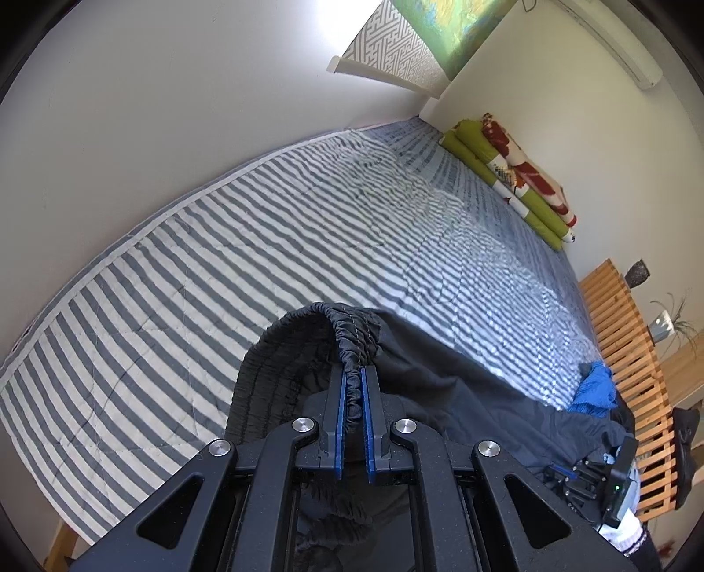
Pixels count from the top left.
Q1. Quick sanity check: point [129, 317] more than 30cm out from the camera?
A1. no

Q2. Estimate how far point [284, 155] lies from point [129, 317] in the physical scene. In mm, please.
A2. 386mm

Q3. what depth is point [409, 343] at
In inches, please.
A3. 9.0in

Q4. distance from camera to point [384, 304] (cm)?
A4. 35.6cm

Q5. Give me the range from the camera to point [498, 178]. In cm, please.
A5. 112.8cm

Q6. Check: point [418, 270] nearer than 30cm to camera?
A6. no

